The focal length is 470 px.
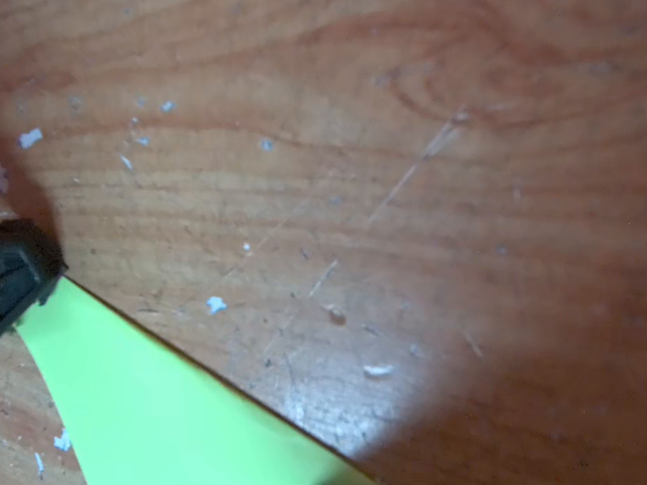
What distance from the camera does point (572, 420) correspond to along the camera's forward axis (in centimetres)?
7.0

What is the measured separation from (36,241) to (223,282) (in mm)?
58

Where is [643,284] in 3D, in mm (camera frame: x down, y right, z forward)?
(6, 44, 63)

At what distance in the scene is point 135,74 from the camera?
10.2 cm

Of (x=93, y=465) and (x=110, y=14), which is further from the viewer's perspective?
(x=93, y=465)

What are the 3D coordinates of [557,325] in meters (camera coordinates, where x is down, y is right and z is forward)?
(0.012, 0.035, 0.069)

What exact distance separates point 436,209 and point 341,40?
30 millimetres

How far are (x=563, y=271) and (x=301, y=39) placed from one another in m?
0.055

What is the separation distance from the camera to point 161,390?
11.4 cm

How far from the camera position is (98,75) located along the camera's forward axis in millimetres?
107

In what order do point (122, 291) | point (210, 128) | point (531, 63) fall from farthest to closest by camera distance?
point (122, 291), point (210, 128), point (531, 63)

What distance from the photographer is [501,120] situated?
0.069 metres

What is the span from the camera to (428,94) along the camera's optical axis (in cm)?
7.3

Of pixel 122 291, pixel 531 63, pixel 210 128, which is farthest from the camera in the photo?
pixel 122 291

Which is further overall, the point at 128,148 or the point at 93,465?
the point at 93,465

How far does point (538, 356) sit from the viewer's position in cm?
7.1

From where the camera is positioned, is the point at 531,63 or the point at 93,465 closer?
the point at 531,63

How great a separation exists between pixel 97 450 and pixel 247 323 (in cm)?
7.3

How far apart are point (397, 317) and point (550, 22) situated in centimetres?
4.7

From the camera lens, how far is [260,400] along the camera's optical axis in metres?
0.100

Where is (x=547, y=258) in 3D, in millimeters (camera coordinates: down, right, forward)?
(2, 33, 68)

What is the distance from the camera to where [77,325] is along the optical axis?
4.96 inches

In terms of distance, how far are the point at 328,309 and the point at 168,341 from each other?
4.5cm
